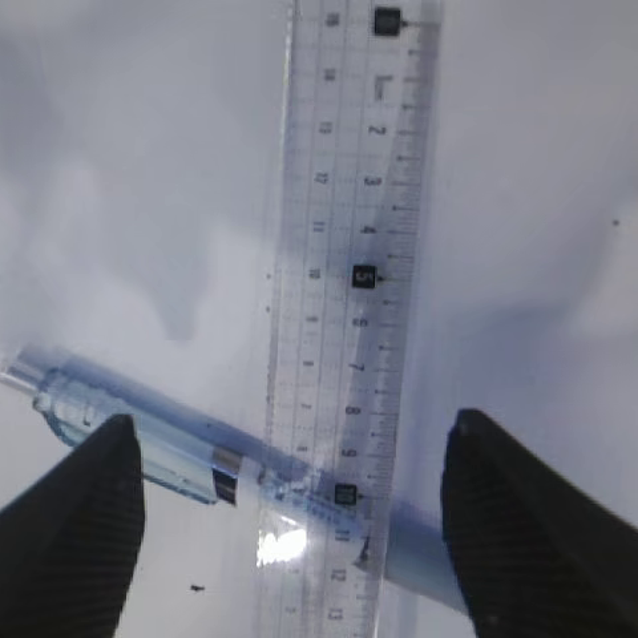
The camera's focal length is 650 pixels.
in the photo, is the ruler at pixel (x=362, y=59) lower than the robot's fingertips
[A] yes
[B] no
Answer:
[B] no
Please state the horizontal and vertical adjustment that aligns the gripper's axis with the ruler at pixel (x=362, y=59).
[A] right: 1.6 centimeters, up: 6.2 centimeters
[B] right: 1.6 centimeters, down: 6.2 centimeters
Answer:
[A] right: 1.6 centimeters, up: 6.2 centimeters
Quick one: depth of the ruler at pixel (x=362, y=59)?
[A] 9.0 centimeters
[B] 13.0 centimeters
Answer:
[B] 13.0 centimeters
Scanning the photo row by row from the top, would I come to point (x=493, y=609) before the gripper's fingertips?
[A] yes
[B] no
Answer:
[B] no
